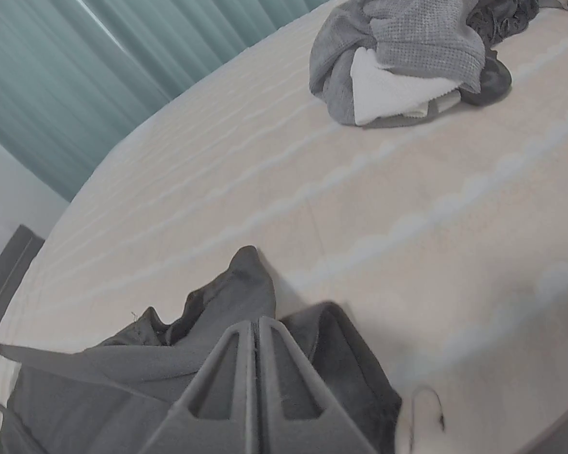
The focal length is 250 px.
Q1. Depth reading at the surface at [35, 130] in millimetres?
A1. Its depth is about 1310 mm.

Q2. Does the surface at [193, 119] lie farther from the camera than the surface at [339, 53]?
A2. Yes.

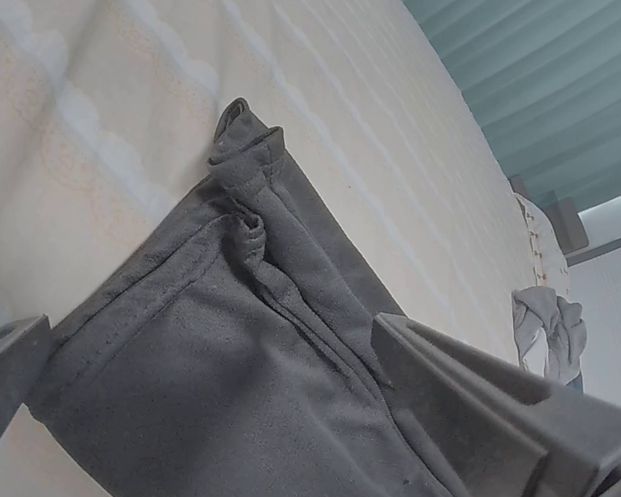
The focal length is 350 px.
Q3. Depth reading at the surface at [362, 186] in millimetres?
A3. Its depth is about 290 mm.

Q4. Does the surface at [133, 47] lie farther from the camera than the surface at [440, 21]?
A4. No.

